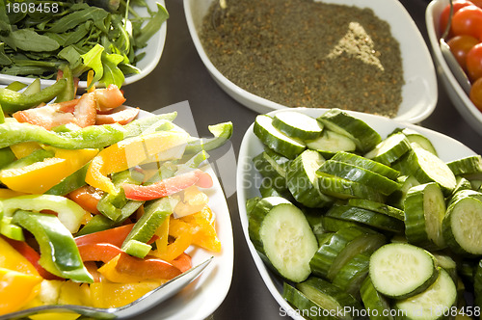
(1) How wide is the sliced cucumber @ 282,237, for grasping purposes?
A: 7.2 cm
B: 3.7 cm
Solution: B: 3.7 cm
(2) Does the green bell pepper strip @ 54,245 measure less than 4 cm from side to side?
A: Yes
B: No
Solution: A: Yes
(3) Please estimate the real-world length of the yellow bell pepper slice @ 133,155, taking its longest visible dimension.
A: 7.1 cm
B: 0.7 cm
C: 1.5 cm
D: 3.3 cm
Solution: A: 7.1 cm
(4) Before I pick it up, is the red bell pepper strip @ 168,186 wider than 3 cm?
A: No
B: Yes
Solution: A: No
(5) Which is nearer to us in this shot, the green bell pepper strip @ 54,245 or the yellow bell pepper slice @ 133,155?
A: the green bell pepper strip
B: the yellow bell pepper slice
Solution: A: the green bell pepper strip
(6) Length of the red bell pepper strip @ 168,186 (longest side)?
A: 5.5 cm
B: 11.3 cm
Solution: A: 5.5 cm
